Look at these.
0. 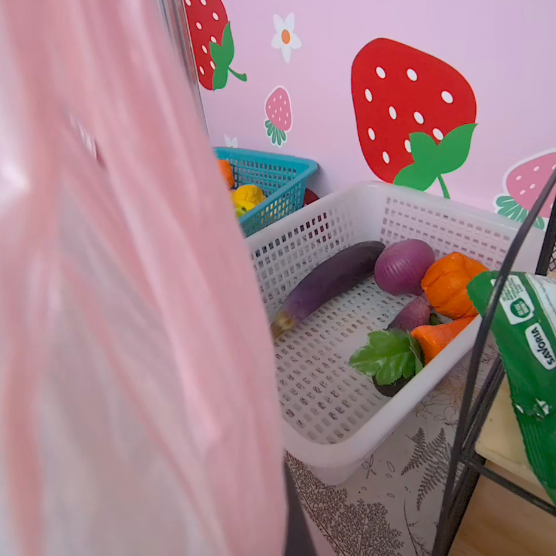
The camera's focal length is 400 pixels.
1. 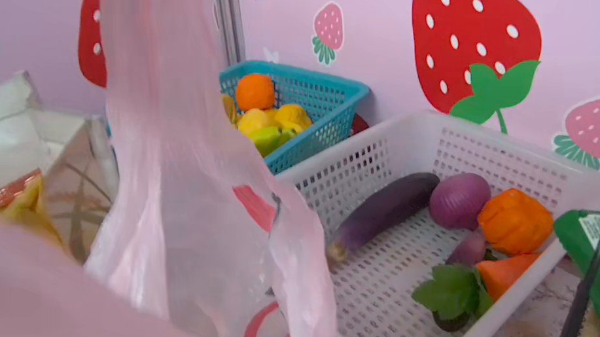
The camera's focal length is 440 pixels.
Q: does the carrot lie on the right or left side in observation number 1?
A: right
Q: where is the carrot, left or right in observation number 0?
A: right
